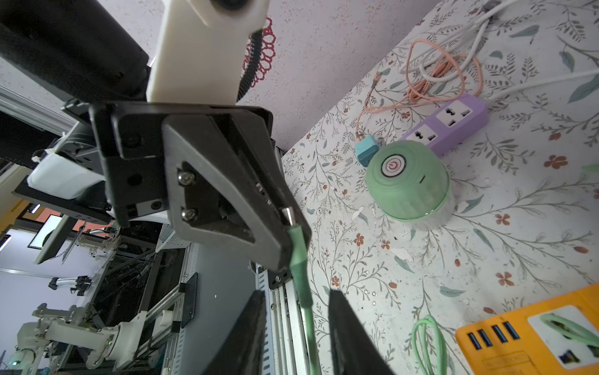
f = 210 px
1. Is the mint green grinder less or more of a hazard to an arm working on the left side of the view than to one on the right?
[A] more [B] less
B
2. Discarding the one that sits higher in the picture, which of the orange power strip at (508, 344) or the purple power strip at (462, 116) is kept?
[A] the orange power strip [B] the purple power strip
A
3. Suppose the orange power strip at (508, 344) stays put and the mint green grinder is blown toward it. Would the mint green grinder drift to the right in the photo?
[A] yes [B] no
A
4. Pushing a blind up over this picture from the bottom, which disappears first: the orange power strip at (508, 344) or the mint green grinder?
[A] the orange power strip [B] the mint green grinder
A
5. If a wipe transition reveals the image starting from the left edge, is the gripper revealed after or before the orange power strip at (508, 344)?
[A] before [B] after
A
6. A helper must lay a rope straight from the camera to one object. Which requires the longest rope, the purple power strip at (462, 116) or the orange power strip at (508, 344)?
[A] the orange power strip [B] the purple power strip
B
